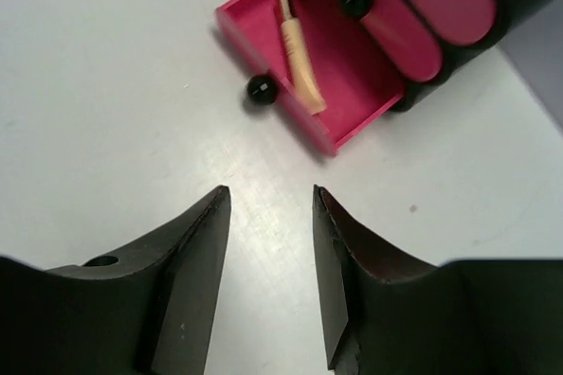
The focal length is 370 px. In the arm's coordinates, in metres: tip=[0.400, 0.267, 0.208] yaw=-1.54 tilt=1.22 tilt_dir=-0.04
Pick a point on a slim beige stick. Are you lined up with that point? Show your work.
Slim beige stick: pixel (303, 80)
Spot straight below the gripper: (235, 240)
Offset right in the picture ≈ 0.055 m
Offset up in the picture ≈ 0.148 m
Picture right, in the arm's axes = (cos(yaw), sin(yaw)) = (cos(-1.54), sin(-1.54)) = (0.031, -1.000)
Picture up, in the arm's axes = (-sin(yaw), cos(yaw)) = (1.000, 0.031)
Move = offset right × picture right + offset up × picture up = 0.055 × (0.031, -1.000) + 0.148 × (1.000, 0.031) = (0.150, -0.050) m
Target = tip + move = (0.400, 0.267) + (0.150, -0.050) = (0.550, 0.217) m
Distance to move = √(0.150² + (-0.050)²) = 0.158 m
Lined up (within 0.02 m)? 0.158 ≥ 0.02, so no
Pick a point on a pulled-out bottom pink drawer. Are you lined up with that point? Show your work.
Pulled-out bottom pink drawer: pixel (360, 84)
Spot straight below the gripper: (235, 240)
Offset right in the picture ≈ 0.117 m
Offset up in the picture ≈ 0.157 m
Picture right, in the arm's axes = (cos(yaw), sin(yaw)) = (cos(-1.54), sin(-1.54)) = (0.031, -1.000)
Picture up, in the arm's axes = (-sin(yaw), cos(yaw)) = (1.000, 0.031)
Move = offset right × picture right + offset up × picture up = 0.117 × (0.031, -1.000) + 0.157 × (1.000, 0.031) = (0.161, -0.112) m
Target = tip + move = (0.400, 0.267) + (0.161, -0.112) = (0.561, 0.155) m
Distance to move = √(0.161² + (-0.112)²) = 0.196 m
Lined up (within 0.02 m)? 0.196 ≥ 0.02, so no
